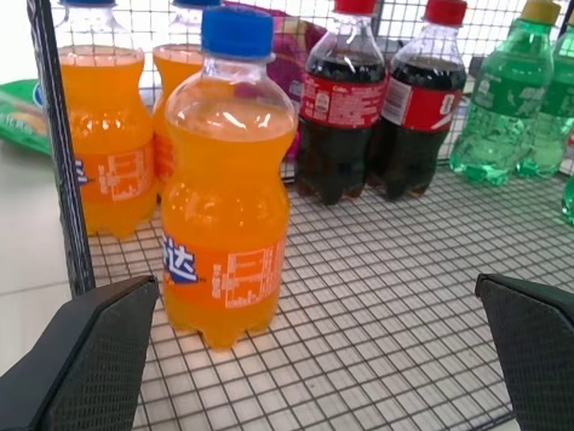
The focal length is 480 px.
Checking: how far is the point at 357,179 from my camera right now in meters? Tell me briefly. The point at 357,179 sits about 0.386 m away.
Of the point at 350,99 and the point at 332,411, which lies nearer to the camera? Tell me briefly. The point at 332,411 is nearer the lens.
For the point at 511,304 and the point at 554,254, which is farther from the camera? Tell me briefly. It would be the point at 554,254.
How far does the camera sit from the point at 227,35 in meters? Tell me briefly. Looks like 0.187 m.
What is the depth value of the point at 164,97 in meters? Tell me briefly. The depth is 0.303 m.
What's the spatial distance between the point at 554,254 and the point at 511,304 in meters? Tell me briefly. approx 0.328 m
